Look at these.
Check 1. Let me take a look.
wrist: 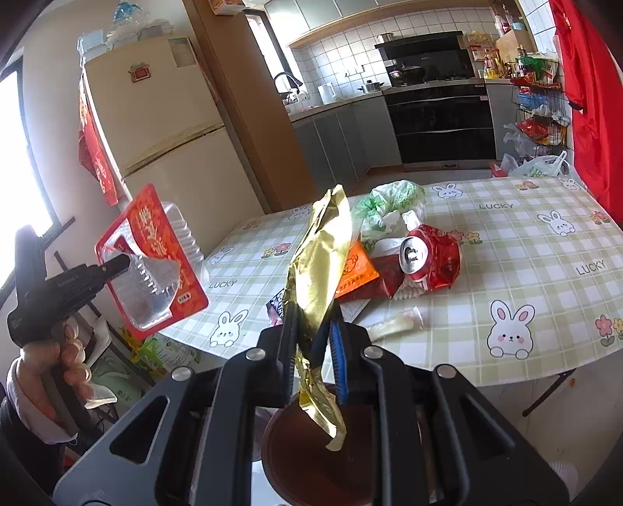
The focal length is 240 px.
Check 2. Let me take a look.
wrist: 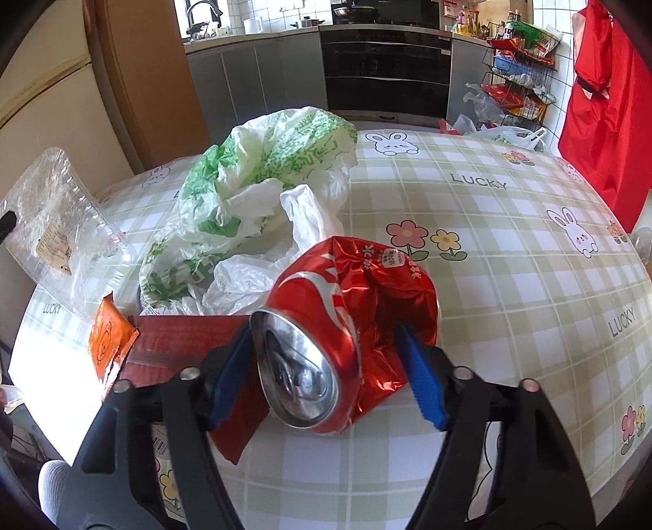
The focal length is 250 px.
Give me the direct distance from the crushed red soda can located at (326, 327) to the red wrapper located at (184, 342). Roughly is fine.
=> 99 mm
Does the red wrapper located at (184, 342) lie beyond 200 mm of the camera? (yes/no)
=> no
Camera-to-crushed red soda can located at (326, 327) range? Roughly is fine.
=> 78 mm
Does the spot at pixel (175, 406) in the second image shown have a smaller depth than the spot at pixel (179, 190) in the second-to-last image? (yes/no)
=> yes
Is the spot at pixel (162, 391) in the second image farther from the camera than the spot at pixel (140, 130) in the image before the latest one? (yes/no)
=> no
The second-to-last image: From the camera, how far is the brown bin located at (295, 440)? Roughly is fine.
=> 358 mm
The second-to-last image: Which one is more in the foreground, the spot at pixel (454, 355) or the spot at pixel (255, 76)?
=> the spot at pixel (454, 355)
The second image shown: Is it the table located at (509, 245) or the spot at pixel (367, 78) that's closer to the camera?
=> the table located at (509, 245)
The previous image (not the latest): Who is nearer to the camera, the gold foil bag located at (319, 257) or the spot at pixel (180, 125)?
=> the gold foil bag located at (319, 257)
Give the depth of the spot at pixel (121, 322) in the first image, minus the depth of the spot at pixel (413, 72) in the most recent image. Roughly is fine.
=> -330 mm
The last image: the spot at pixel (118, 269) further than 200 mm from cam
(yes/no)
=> yes
